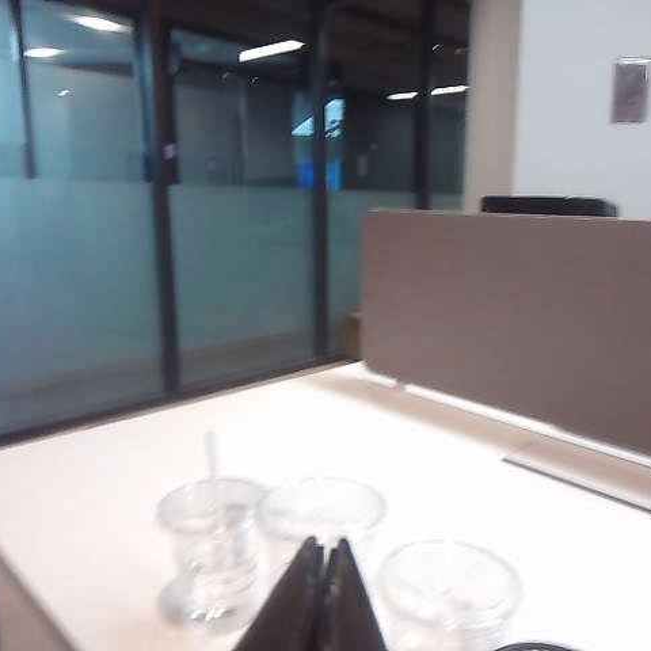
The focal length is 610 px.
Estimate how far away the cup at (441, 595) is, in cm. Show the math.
Real size ~ 8.7 cm
Opposite edges: (380, 595), (521, 595)
Size in the image = 521 - 380 = 141 px
Distance from the camera = focal length * real size / size in the image = 610 * 8.7 / 141 = 37.6 cm
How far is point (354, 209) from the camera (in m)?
3.930
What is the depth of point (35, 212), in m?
2.667
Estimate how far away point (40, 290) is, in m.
2.721
